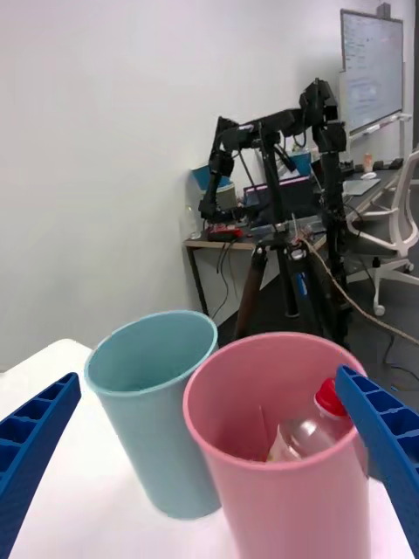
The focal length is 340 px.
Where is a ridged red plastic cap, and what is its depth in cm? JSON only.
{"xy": [327, 396], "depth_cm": 31.6}
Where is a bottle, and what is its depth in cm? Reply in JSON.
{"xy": [326, 420], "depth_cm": 31.0}
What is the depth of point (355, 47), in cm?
283.4
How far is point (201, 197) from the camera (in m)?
2.05
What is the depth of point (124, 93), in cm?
159.5
